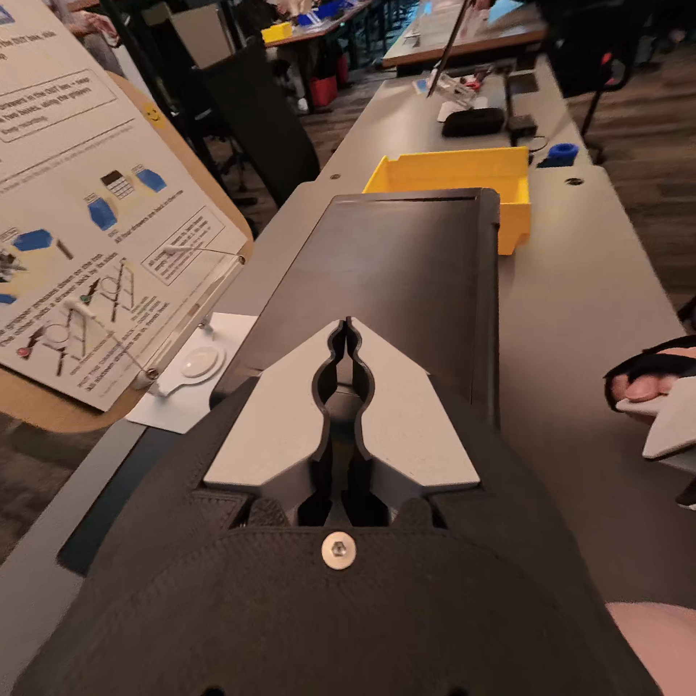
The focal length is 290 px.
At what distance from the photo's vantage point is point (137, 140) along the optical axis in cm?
32.1

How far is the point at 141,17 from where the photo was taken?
1692mm

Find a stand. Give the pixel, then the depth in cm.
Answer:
(94, 226), 28.2 cm

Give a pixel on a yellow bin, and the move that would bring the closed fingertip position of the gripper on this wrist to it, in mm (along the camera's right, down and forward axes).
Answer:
(514,222), offset (267, -187, 316)

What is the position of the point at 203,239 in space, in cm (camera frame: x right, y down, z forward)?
(-18.6, -13.9, 37.4)

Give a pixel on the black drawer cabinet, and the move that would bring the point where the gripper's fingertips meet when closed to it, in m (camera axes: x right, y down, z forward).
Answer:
[395, 263], offset (0.037, -0.050, 0.071)

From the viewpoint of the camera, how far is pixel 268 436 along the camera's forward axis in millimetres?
76

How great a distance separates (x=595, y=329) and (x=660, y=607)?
0.304m

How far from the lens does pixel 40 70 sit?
263mm

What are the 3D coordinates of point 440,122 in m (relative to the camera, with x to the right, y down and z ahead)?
(0.345, -0.835, 1.082)

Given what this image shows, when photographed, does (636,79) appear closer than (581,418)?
No

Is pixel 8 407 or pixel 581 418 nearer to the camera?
pixel 8 407

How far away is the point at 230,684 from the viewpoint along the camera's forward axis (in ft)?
0.123

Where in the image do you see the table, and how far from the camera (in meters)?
(565, 339), 0.404 meters

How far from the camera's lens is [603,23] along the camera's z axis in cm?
140.5

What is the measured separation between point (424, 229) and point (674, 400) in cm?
20.2

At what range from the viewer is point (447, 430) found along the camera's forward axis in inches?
3.02

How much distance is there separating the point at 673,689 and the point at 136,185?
2.004 ft

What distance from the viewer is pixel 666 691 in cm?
19.2

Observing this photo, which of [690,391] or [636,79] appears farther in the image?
[636,79]

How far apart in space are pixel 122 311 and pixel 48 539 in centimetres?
30.1
